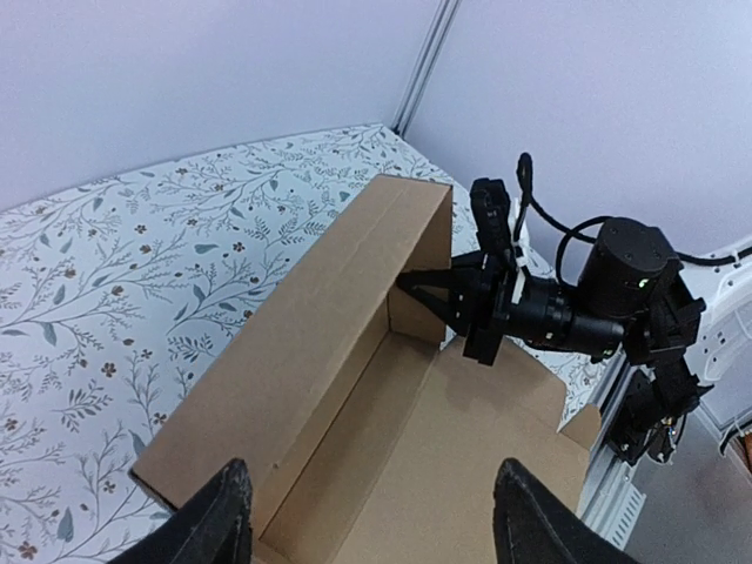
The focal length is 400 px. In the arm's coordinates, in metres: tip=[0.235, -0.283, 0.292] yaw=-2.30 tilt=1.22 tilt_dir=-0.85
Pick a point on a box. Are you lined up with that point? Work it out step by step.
Box: at (371, 435)
Going straight down, the gripper lands at: (273, 546)
Error right in the picture: about 0.075 m
Error up in the picture: about 0.105 m
Picture right, in the arm's axes = (cos(yaw), sin(yaw)) = (cos(-2.30), sin(-2.30)) = (-0.666, -0.746)
Picture up, in the arm's axes = (-sin(yaw), cos(yaw)) = (0.746, -0.666)
Move = error right * picture right + error up * picture up = 0.075 * (-0.666, -0.746) + 0.105 * (0.746, -0.666) = (0.028, -0.126) m
Goal = tip + move = (0.235, -0.283) + (0.028, -0.126) = (0.263, -0.409) m
Distance to move = sqrt(0.028^2 + (-0.126)^2) = 0.129 m
Lined up (within 0.02 m)? 0.129 >= 0.02, so no
